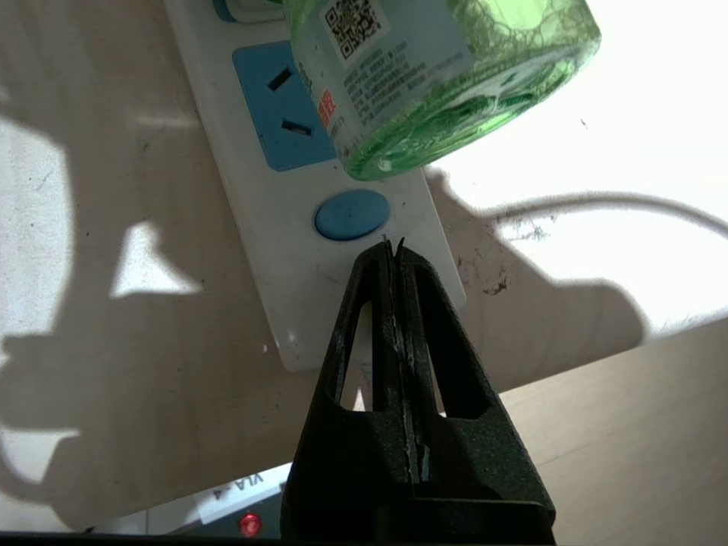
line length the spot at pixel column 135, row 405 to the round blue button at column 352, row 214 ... 3.2 inches.
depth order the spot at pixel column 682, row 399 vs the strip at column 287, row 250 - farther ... The spot at pixel column 682, row 399.
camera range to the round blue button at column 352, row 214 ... 5.9 inches.
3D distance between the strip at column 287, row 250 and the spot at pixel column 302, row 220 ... 0.4 inches.
